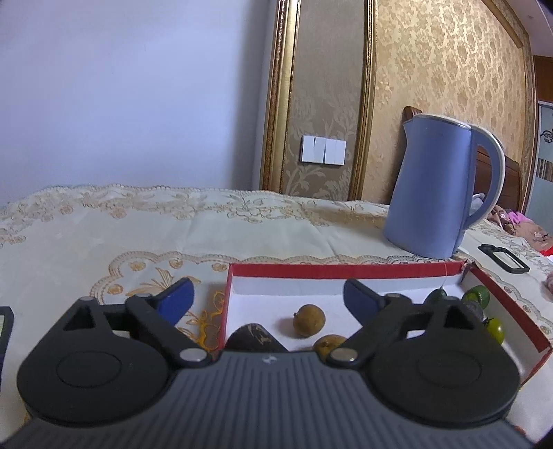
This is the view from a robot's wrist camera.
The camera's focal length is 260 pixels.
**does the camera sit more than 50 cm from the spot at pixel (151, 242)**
no

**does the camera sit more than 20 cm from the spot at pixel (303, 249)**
yes

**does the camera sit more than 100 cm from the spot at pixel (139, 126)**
no

